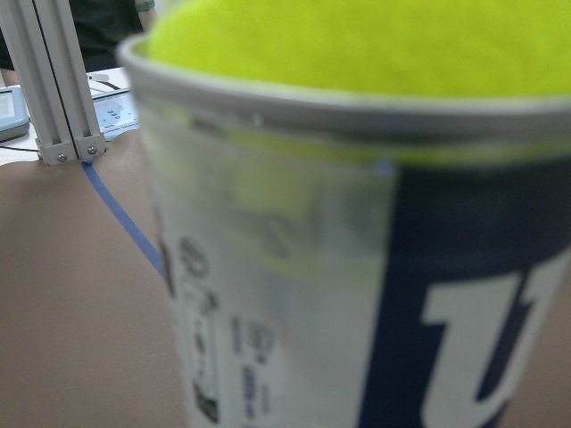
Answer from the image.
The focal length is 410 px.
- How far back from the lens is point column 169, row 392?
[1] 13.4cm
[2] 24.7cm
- 2
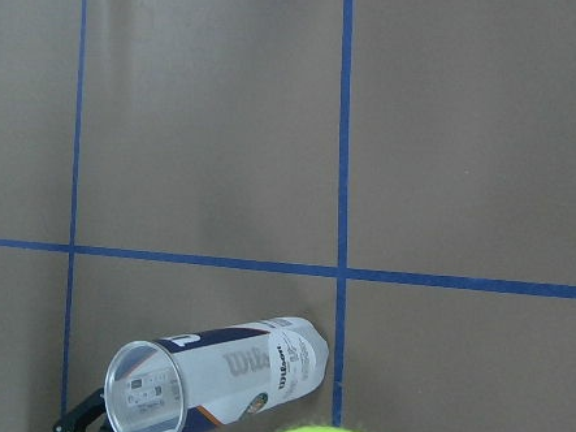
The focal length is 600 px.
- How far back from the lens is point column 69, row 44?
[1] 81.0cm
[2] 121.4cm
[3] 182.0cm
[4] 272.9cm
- 1
